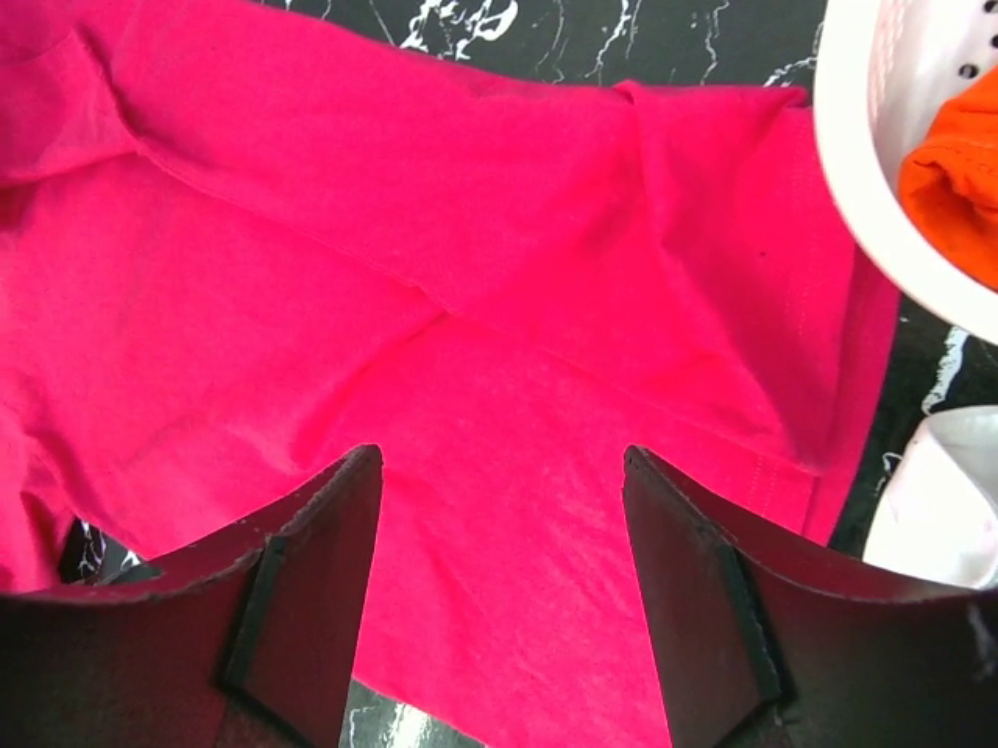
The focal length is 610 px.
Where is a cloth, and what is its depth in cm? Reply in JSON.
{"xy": [300, 240], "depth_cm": 32.2}
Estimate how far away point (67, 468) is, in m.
0.406
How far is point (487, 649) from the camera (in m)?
0.298
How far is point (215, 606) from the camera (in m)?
0.066
